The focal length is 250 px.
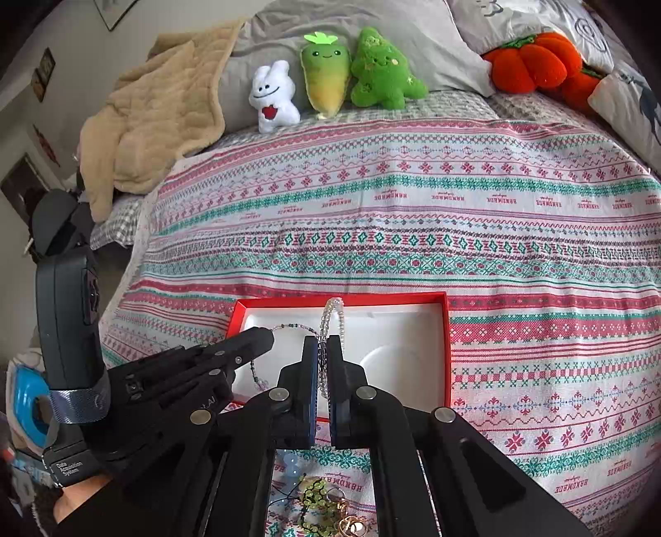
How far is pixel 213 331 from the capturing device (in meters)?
0.26

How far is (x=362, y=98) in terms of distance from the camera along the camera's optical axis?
441mm

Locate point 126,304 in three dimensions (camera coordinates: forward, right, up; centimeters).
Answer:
(37.7, -37.6, -4.8)

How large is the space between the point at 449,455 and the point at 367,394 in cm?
3.5

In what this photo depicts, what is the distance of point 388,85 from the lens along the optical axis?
396 mm

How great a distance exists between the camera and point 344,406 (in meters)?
0.08

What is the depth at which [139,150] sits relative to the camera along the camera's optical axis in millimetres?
651

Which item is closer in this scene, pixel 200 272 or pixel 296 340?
pixel 296 340

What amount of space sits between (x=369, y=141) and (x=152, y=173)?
0.79 meters

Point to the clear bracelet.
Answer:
[327,312]

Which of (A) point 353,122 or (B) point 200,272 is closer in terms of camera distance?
(B) point 200,272

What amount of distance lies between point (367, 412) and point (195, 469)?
0.05 metres

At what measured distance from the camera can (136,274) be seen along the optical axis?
1.545 ft

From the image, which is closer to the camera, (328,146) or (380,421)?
(380,421)

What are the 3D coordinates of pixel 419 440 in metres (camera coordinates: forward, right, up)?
(0.063, 0.030, -0.050)

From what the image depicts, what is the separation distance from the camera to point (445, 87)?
447 millimetres

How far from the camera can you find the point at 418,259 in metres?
0.23

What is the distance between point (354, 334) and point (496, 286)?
0.14 metres
